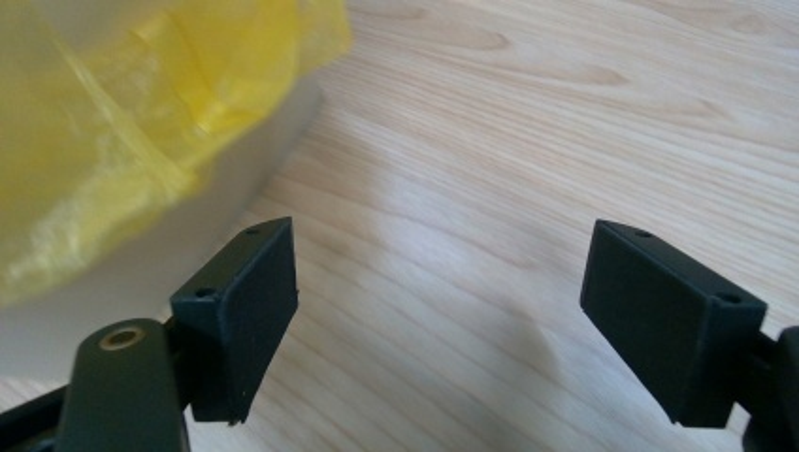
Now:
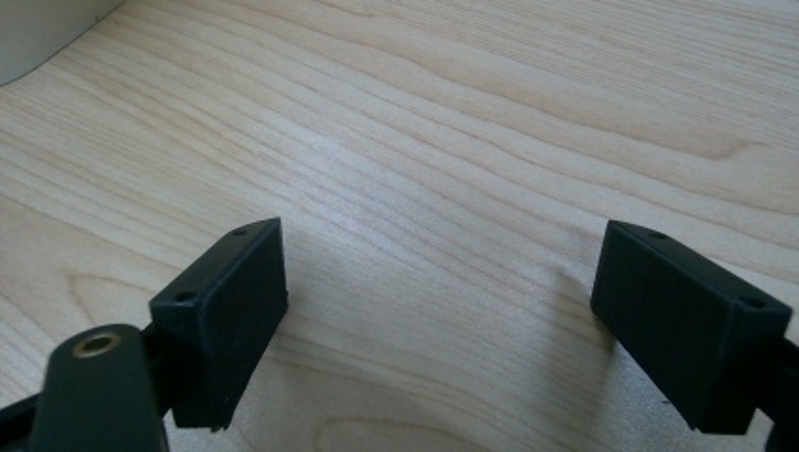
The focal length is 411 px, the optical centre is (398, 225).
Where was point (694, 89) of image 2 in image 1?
out of view
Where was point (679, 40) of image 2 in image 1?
out of view
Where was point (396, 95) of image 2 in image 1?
[582, 414]
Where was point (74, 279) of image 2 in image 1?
out of view
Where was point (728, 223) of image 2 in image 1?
out of view
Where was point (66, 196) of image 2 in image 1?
out of view
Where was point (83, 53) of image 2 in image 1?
hidden
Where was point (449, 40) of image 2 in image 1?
hidden
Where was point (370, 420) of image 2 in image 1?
out of view
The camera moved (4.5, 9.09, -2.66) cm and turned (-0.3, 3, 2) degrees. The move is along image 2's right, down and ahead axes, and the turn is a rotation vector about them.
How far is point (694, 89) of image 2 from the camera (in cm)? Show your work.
Match in image 1: out of view, so can't triangulate
Depth ≈ 13.7 cm
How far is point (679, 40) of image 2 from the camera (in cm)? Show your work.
Match in image 1: out of view, so can't triangulate
Depth ≈ 14.8 cm
